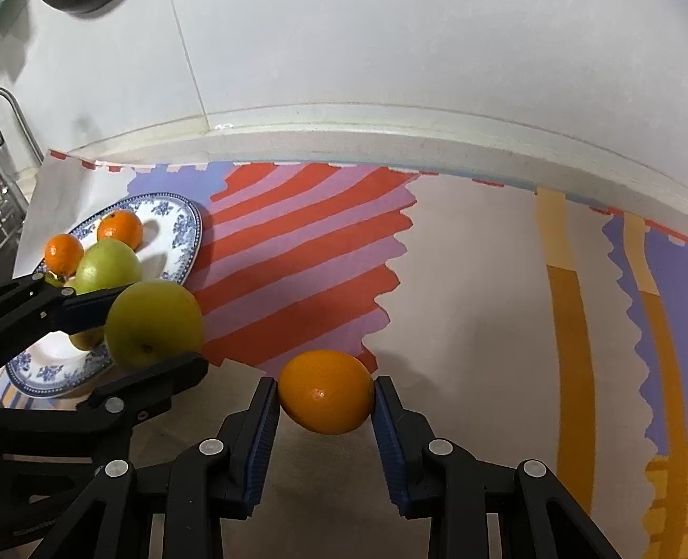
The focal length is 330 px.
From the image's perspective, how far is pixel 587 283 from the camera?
17.3 cm

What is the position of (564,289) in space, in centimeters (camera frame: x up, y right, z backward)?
(-0.4, 13.9, -17.2)

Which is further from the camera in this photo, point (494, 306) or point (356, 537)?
point (494, 306)

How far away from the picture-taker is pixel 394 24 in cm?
17.9

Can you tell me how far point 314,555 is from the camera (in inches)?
3.68

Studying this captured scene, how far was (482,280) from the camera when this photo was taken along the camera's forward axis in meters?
0.182

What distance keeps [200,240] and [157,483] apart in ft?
0.596

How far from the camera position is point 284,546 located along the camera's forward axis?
96 millimetres

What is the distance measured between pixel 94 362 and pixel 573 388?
0.881ft

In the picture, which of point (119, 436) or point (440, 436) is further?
point (440, 436)

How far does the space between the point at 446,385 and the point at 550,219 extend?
15.9 centimetres

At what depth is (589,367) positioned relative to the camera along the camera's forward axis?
0.135 metres

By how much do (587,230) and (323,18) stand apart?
0.256 meters

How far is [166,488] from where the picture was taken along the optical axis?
2.27 inches

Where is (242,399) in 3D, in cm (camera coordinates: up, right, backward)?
(-5.8, -4.9, -14.4)

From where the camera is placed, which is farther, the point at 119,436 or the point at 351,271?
the point at 351,271

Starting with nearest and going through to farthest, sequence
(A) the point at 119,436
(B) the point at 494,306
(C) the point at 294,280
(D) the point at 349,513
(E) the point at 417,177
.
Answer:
(A) the point at 119,436 < (D) the point at 349,513 < (B) the point at 494,306 < (C) the point at 294,280 < (E) the point at 417,177

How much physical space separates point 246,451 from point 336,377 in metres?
0.039

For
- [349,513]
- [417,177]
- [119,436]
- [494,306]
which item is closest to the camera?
[119,436]

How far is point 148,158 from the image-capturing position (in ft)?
1.051

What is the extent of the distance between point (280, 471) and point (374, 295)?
4.10 inches

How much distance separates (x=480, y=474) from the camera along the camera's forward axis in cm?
6.2

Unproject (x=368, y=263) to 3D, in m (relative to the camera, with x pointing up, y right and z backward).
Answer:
(0.010, 0.015, -0.198)
